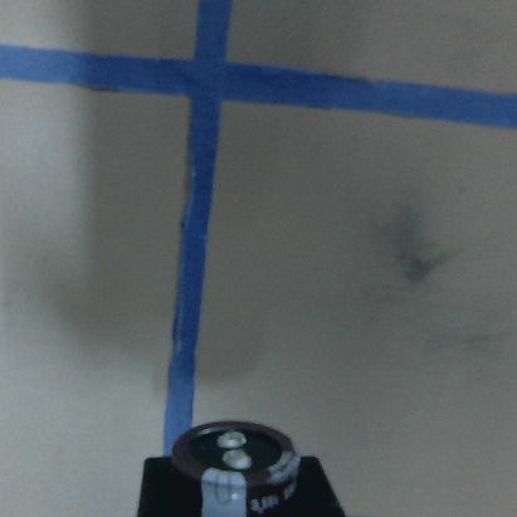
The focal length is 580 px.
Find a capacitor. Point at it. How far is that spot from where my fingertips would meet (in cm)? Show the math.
Where the fingertips would meet: at (229, 492), depth: about 16.0 cm
Capacitor: at (235, 469), depth: about 12.4 cm
Ahead = object depth - fingertip depth = 12.4 - 16.0 = -3.6 cm
Right of the fingertips: about -0.1 cm
Down from the fingertips: about -1.8 cm
Total distance = sqrt(ahead^2 + right^2 + down^2) = sqrt((-3.6)^2 + (-0.1)^2 + (-1.8)^2) = 4.0 cm
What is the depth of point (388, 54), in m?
0.176
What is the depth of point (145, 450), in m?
0.205
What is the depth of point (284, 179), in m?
0.184
